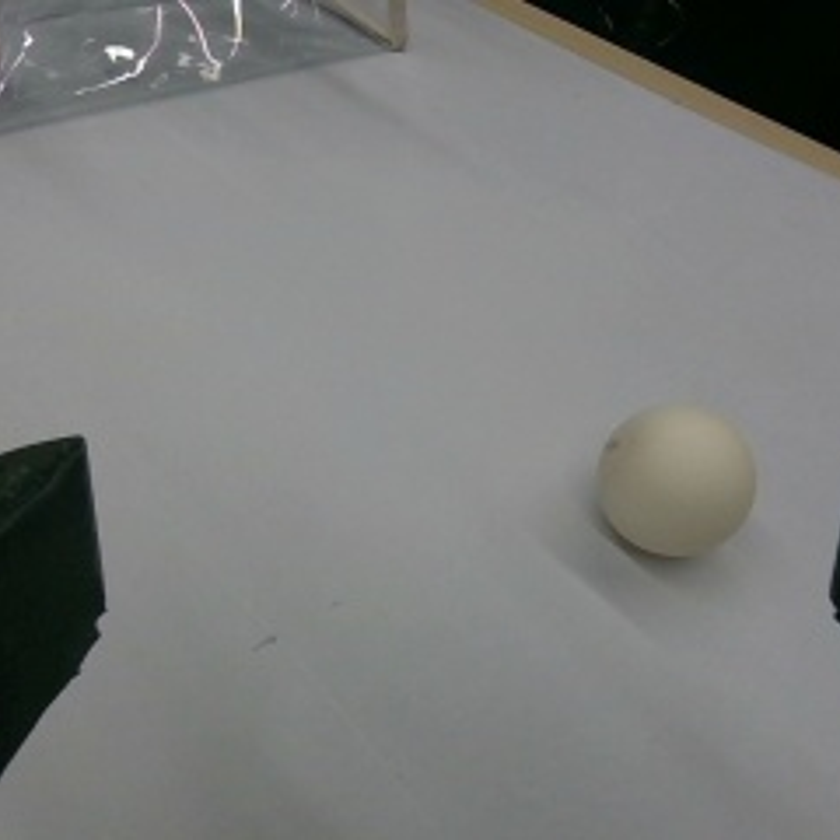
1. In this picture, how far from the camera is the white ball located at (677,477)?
The range from the camera to the white ball located at (677,477) is 18.6 cm.
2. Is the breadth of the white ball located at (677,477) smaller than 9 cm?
Yep.
